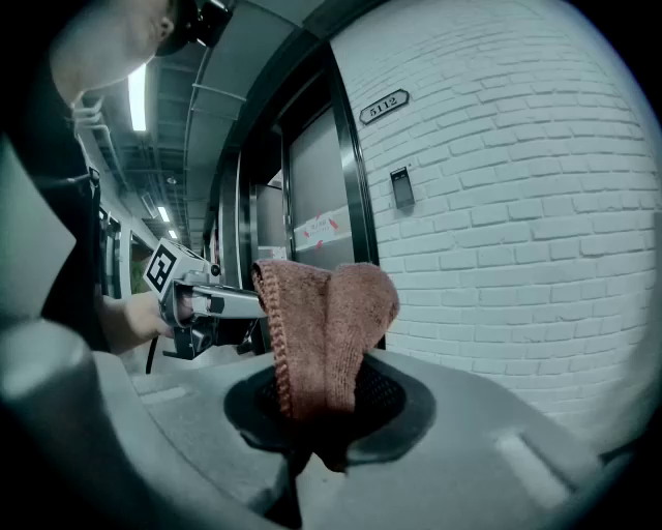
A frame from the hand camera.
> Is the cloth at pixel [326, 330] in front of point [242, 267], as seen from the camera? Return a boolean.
true
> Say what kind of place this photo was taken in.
It was taken in an indoor corridor, next to a door and a painted brick wall.
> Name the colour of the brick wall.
White
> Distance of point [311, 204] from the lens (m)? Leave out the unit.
1.23
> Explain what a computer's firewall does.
It monitors network traffic and blocks connections that its rules don't allow.
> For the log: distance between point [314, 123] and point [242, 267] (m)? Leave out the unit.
1.96
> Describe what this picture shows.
A fisheye view shows a reddish-brown knitted item held up in front of the camera by a gripper, with a person holding a similar device with a square marker on it at the left, beside a door and a brick wall.
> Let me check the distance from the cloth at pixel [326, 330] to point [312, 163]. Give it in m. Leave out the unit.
1.44
